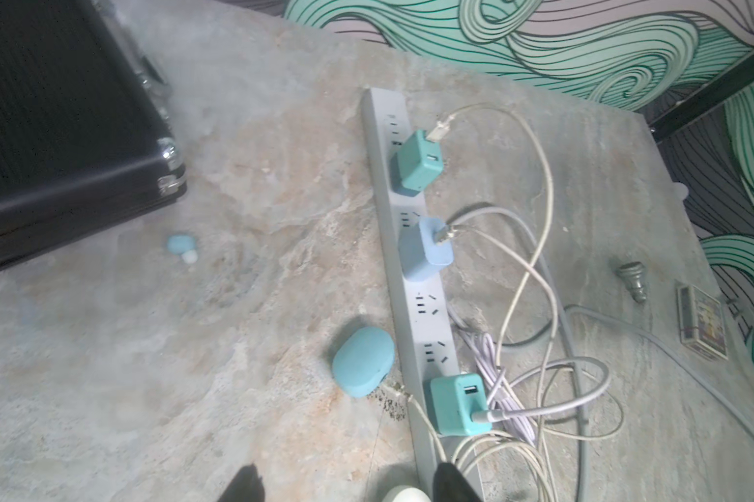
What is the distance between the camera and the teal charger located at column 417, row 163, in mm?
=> Approx. 306 mm.
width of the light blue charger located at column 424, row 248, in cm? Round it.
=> Approx. 5 cm.
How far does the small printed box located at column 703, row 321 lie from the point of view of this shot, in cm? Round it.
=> Approx. 46 cm.
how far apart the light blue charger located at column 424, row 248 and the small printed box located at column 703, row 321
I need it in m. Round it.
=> Approx. 0.48 m.
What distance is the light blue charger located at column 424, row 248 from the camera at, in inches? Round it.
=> Approx. 11 in.
